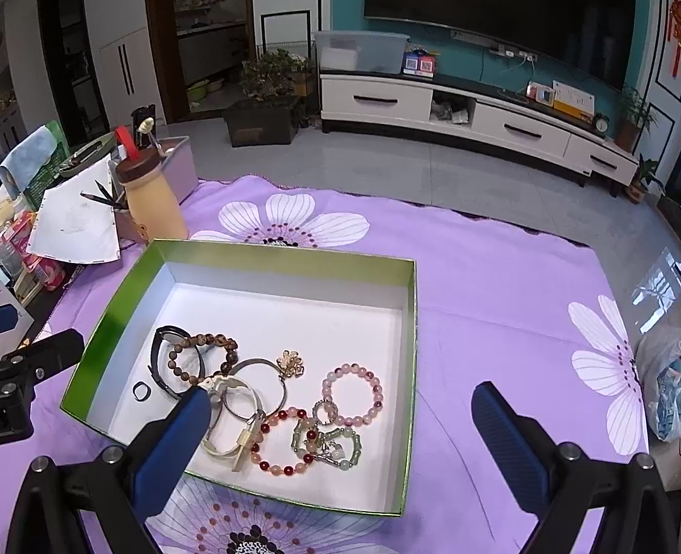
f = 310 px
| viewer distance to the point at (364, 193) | 129.3 cm. |
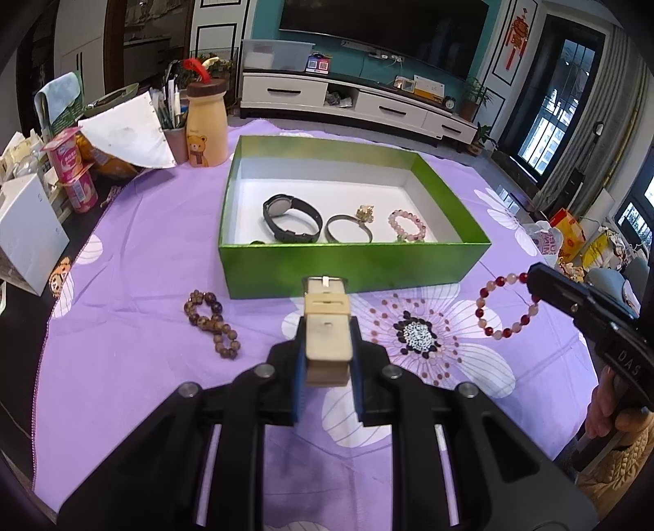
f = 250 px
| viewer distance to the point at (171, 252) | 23.9 cm. |
